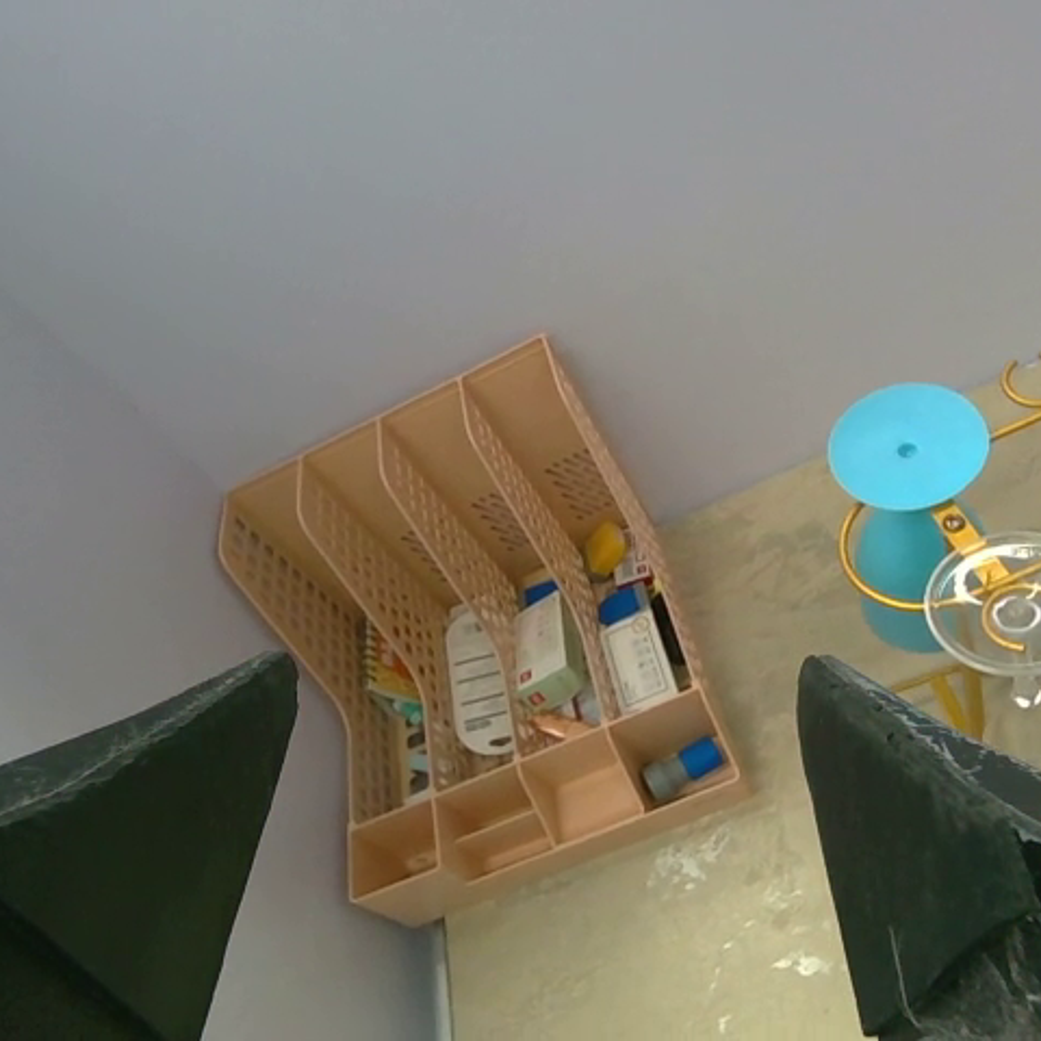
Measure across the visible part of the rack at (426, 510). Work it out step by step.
Actual span ≈ 41.2 cm
Edge pixels: (387, 414), (563, 867)
Span in the image = √((563 − 387)² + (867 − 414)²) = 486 px
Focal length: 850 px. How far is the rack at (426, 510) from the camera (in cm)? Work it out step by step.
Depth = focal length × actual span / span in the image = 850 × 41.2 / 486 = 72.1 cm
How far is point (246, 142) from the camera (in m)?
0.57
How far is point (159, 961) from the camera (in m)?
0.10
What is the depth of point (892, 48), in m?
0.60
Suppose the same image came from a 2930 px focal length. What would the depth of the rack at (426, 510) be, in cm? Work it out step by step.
Depth = focal length × actual span / span in the image = 2930 × 41.2 / 486 = 248.4 cm
